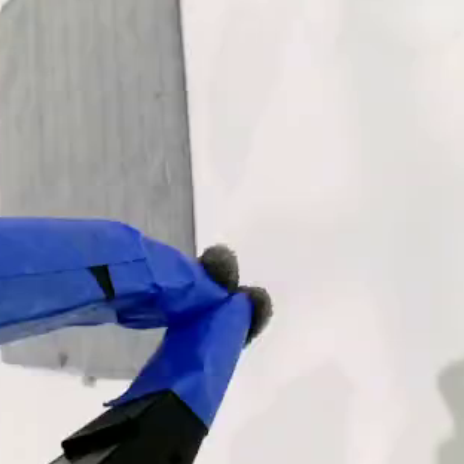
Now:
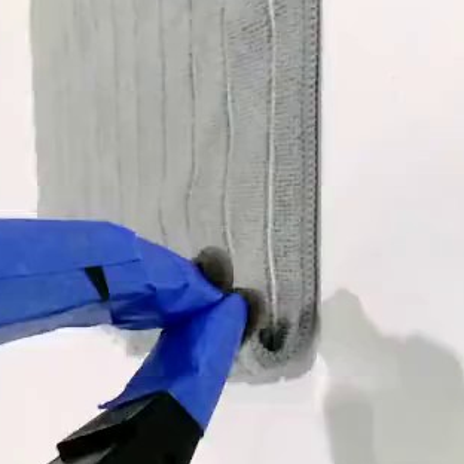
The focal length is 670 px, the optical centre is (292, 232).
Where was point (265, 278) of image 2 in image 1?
hidden
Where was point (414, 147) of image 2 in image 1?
[232, 239]
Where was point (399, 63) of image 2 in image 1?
[224, 202]
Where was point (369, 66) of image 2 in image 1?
[211, 203]
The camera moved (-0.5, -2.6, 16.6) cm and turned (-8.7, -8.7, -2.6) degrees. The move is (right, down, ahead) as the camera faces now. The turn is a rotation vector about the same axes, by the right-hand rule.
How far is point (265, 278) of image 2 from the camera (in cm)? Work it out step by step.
Match in image 1: hidden, so can't triangulate
Depth ≈ 17.8 cm
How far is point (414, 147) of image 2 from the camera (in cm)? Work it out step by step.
Match in image 1: (232, 239)
Lens distortion: small
Without the rotation = (232, 239) rotated by (8.7, 8.7, 2.6) degrees = (336, 136)
Shift in x = 336 - 414 = -78 px
Pixels from centre = 336 - 292 = 44 px
Depth = (focal length · move right - pixels from centre · move ahead) / shift = (670 · (-0.5) - 44 · 16.6) / (-78) = (-335 - 730.4) / (-78) = -1065.4 / (-78) = 13.7 cm
